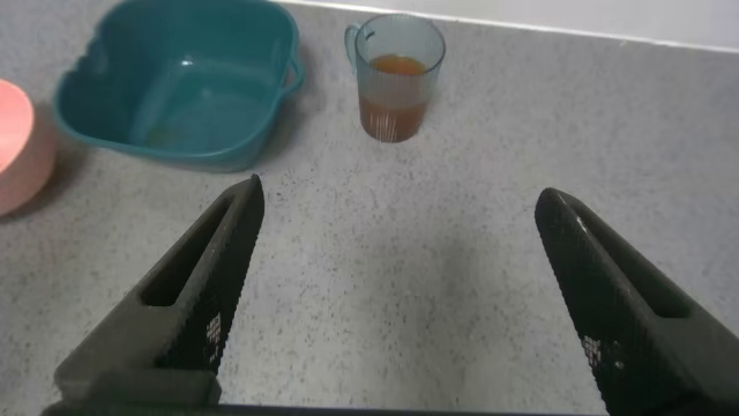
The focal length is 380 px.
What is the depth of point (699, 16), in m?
0.480
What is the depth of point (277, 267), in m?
0.358
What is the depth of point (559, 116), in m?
0.450
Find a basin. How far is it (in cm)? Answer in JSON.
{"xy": [185, 80], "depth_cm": 45.3}
